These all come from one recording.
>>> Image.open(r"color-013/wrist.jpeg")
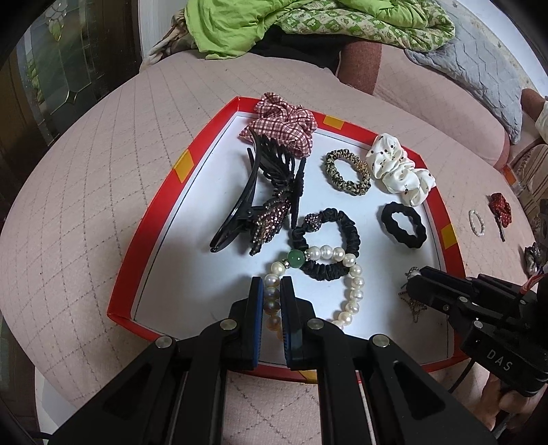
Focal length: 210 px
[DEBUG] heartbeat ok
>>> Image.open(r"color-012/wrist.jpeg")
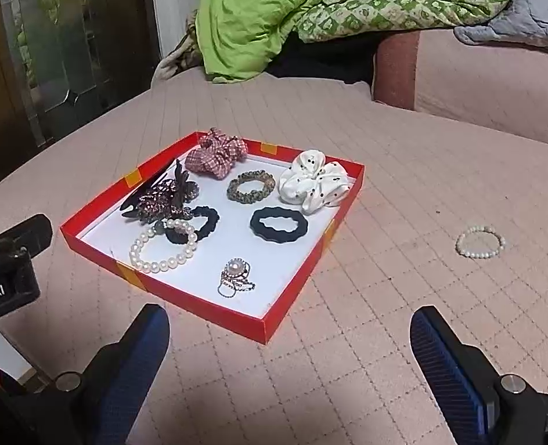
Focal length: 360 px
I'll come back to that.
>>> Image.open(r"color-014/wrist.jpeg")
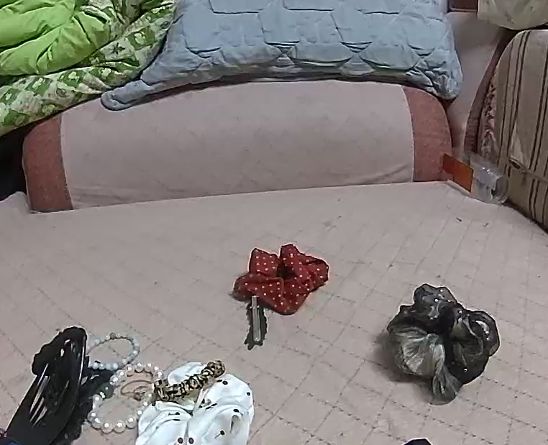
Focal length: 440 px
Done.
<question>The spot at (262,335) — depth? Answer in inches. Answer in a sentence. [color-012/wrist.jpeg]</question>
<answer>The camera is separated from the spot at (262,335) by 10.3 inches.</answer>
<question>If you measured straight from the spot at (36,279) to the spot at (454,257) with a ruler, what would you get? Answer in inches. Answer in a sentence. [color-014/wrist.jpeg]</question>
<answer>A string stretched from the spot at (36,279) to the spot at (454,257) would measure 20.7 inches.</answer>
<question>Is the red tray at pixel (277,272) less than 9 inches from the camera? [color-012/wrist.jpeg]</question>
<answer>No</answer>
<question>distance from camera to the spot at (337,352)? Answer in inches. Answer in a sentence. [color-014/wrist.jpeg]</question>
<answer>Measured from the camera, the spot at (337,352) is 14.7 inches away.</answer>
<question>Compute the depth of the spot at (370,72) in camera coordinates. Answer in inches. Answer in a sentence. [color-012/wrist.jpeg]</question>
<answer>Relative to the camera, the spot at (370,72) sits at a depth of 30.6 inches.</answer>
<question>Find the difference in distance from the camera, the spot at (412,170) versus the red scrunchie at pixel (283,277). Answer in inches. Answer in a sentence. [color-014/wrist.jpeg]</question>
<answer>The depth of the spot at (412,170) minus the depth of the red scrunchie at pixel (283,277) comes out to 14.1 inches.</answer>
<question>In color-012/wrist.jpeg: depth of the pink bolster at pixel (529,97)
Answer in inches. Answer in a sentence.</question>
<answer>By my estimate, the pink bolster at pixel (529,97) is 22.1 inches from the camera.</answer>
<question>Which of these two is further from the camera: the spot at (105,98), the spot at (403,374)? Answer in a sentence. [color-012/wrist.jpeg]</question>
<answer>Comparing the spot at (403,374) and the spot at (105,98), the more distant object is the spot at (105,98).</answer>
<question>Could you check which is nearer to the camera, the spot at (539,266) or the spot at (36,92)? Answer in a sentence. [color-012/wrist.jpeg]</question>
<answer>Looking at the spot at (539,266) and the spot at (36,92), the camera sits closer to the spot at (539,266).</answer>
